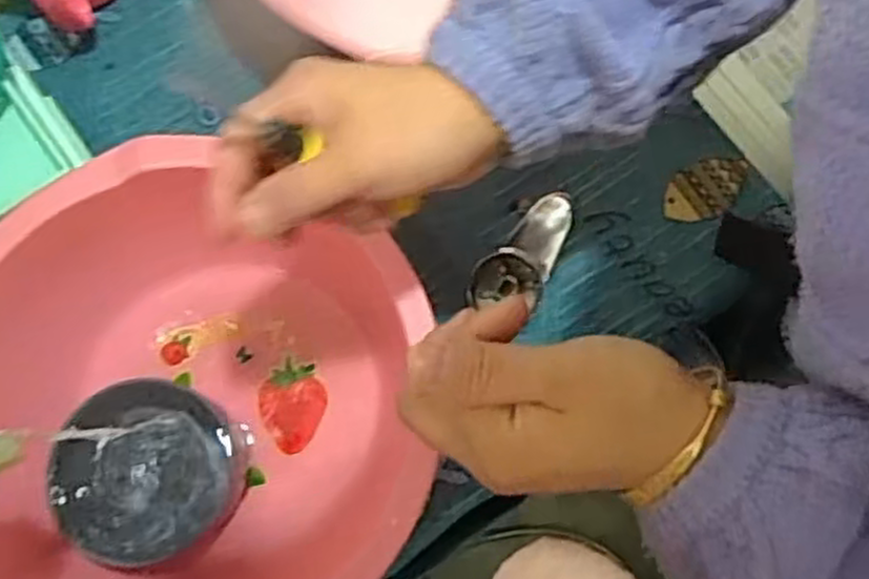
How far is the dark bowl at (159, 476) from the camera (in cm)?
52.3
